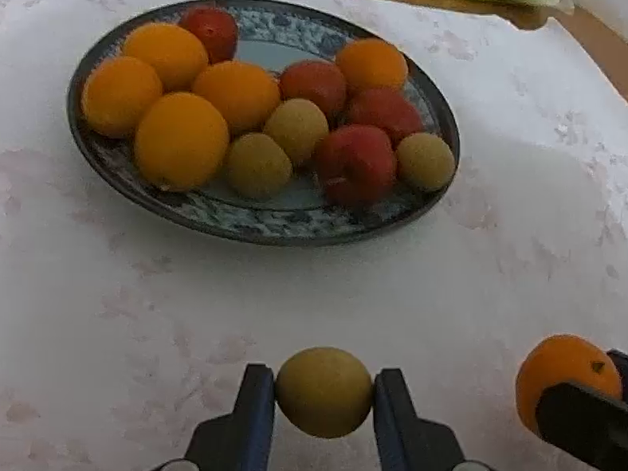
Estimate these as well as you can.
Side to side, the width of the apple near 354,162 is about 28 mm.
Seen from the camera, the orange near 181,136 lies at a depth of 155 mm.
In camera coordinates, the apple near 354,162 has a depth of 168 mm.
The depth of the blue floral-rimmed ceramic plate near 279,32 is 253 mm.
